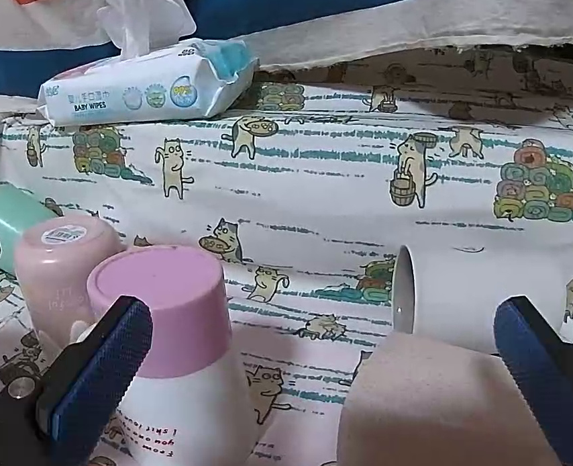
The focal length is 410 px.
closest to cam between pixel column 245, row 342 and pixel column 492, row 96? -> Pixel column 245, row 342.
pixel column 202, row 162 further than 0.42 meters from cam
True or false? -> False.
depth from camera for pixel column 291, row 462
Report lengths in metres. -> 0.202 meters.
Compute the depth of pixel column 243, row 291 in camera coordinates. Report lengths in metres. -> 0.372 meters.
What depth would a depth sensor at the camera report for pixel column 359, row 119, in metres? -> 0.329 meters.
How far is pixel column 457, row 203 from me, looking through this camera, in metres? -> 0.285 meters.
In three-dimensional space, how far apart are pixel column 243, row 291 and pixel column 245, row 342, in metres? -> 0.074 meters.
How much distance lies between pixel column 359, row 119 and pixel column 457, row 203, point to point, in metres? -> 0.107 meters.
